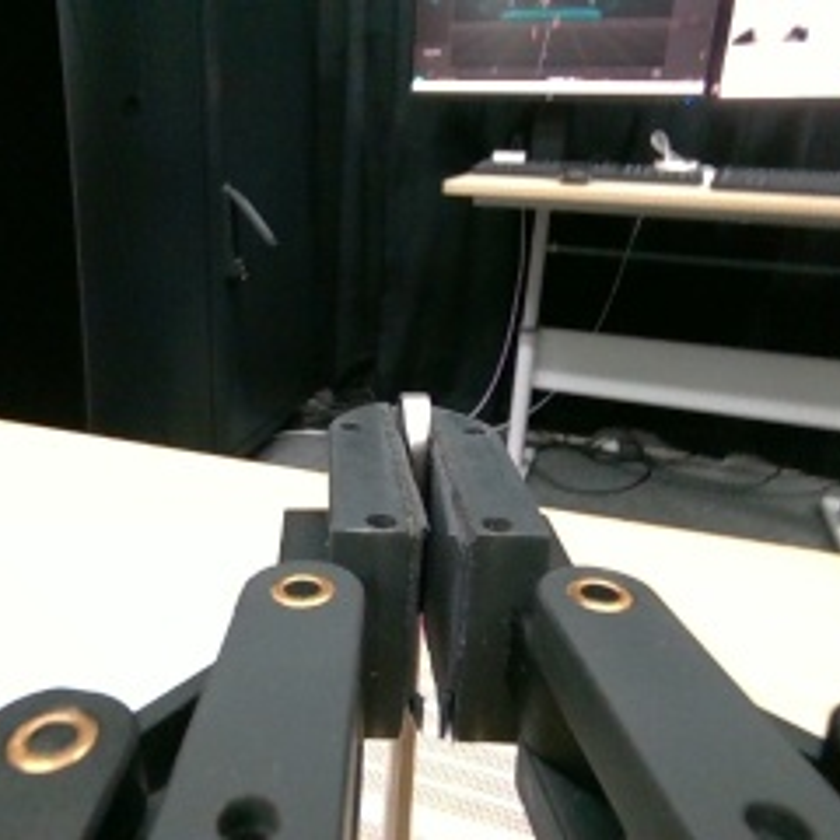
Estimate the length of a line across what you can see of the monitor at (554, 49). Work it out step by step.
True size ≈ 59.3 cm
Endpoints: (414, 49), (712, 49)
Apparent size = 712 - 414 = 298 px
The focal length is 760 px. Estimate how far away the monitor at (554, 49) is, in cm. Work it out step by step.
Depth = focal length * true size / apparent size = 760 * 59.3 / 298 = 151.2 cm
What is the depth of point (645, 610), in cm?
6.7
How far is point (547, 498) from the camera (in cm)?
176.9
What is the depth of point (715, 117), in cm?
162.4
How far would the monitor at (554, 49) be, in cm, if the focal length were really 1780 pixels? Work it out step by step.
Depth = focal length * true size / apparent size = 1780 * 59.3 / 298 = 354.2 cm
